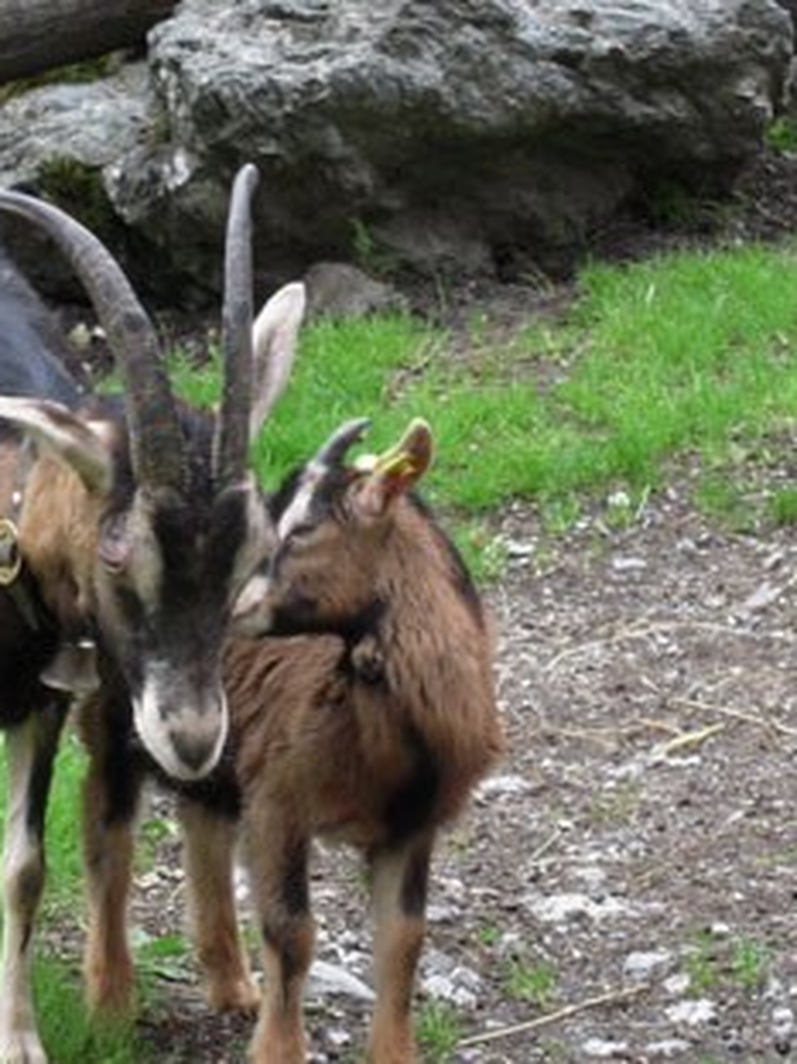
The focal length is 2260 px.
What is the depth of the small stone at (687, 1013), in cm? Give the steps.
Opposite edges: (664, 1014), (715, 1010)
Real size ≈ 11.4 cm
Apparent size = √((715 - 664)² + (1014 - 1010)²) = 51 px
Distance from the camera = focal length × real size / apparent size = 2260 × 11.4 / 51 = 505.2 cm
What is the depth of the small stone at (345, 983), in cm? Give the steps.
Opposite edges: (307, 978), (373, 994)
Real size ≈ 16.0 cm
Apparent size = √((373 - 307)² + (994 - 978)²) = 68 px
Distance from the camera = focal length × real size / apparent size = 2260 × 16.0 / 68 = 531.8 cm
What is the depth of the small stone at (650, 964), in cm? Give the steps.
Opposite edges: (622, 964), (671, 960)
Real size ≈ 11.3 cm
Apparent size = √((671 - 622)² + (964 - 960)²) = 49 px
Distance from the camera = focal length × real size / apparent size = 2260 × 11.3 / 49 = 521.2 cm
